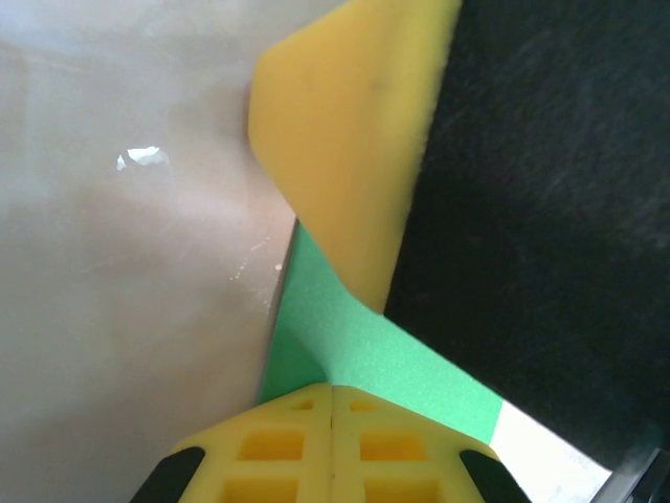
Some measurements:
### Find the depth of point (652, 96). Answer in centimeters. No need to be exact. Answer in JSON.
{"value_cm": 3}

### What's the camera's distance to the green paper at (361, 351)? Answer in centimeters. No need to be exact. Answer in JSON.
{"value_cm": 10}

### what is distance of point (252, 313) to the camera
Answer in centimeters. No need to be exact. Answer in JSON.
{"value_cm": 8}

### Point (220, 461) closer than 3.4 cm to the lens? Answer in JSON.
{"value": false}

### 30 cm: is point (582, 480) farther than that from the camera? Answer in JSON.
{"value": false}

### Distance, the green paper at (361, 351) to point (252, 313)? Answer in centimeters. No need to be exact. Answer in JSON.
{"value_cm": 3}

